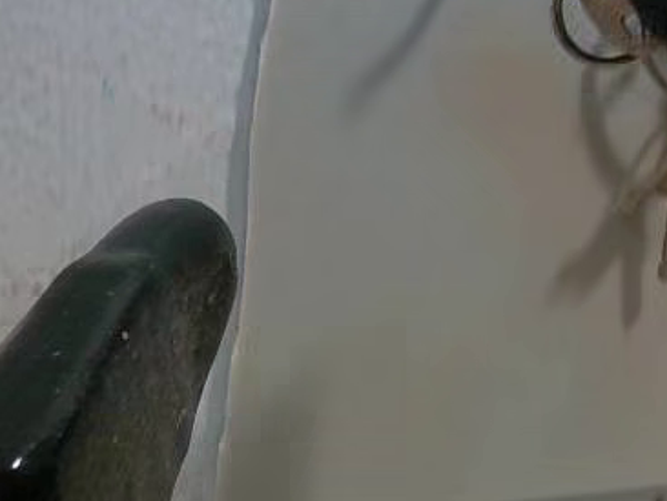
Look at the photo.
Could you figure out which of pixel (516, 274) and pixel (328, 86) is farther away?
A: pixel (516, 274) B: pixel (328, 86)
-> A
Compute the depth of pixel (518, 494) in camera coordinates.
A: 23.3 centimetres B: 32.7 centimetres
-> A
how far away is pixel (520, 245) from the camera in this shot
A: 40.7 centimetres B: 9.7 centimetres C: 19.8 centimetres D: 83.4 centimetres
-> C
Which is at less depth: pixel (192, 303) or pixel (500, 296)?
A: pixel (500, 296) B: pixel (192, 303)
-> B
